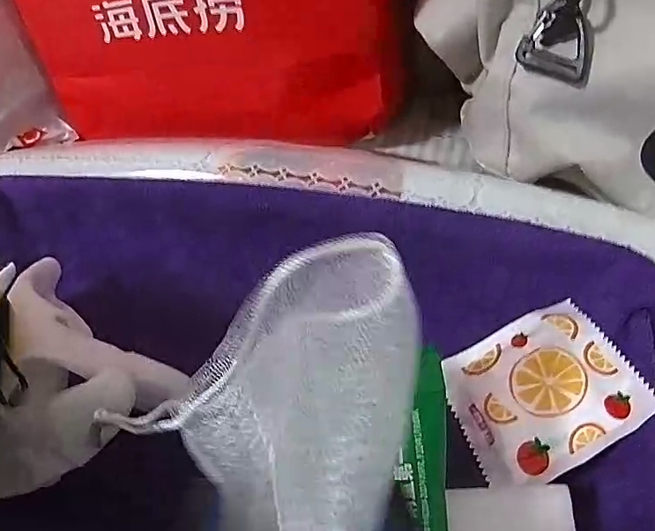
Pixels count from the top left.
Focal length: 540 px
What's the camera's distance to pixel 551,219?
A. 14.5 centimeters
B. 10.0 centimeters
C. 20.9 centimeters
C. 20.9 centimeters

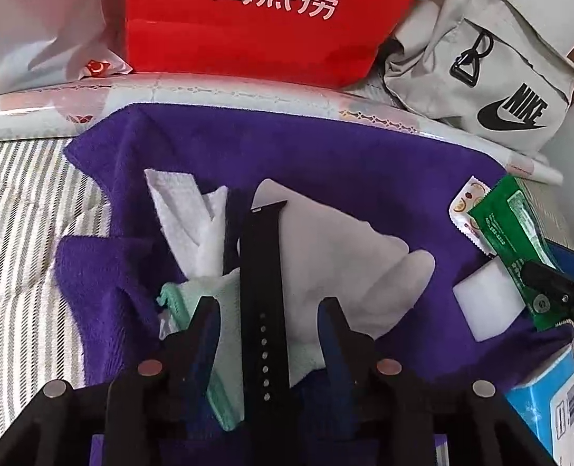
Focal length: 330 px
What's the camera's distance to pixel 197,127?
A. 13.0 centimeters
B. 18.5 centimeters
B. 18.5 centimeters

